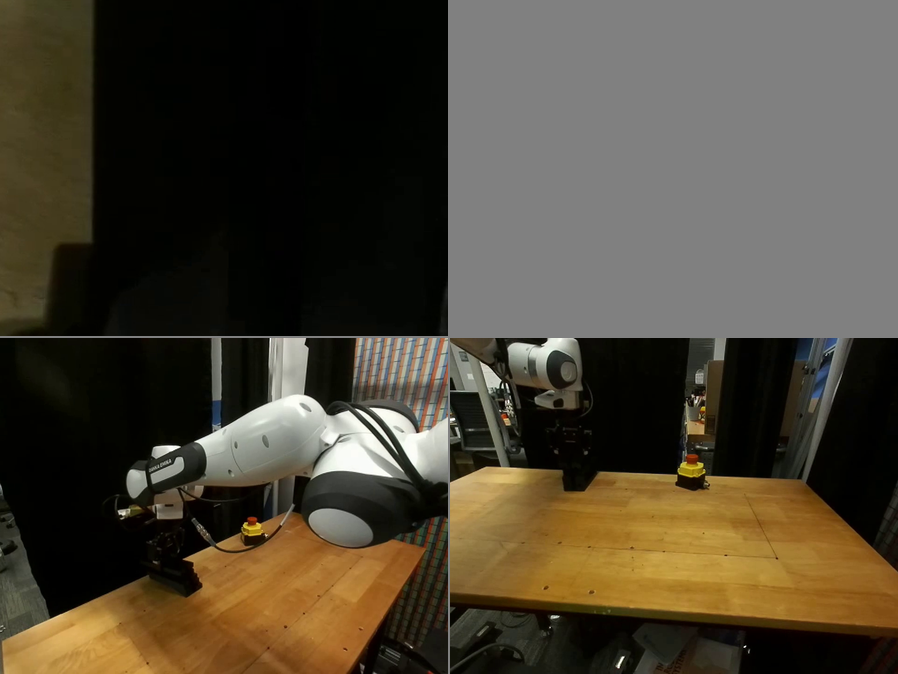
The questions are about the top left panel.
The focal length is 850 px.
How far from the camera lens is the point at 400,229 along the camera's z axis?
15.3 cm

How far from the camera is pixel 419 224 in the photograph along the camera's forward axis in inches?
6.01

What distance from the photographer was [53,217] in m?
0.24

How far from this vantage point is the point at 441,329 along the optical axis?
160 mm

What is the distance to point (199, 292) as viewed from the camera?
0.15m

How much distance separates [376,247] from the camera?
0.15 meters

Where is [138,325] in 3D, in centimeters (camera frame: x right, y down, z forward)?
(-1.6, 2.8, 15.1)

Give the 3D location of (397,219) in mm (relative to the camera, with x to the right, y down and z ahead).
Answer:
(29, 9, 152)

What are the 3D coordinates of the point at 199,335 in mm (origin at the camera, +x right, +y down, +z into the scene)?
(-5, 30, 154)

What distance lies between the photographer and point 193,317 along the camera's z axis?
0.501ft

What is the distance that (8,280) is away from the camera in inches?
9.42

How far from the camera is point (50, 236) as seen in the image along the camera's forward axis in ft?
0.78
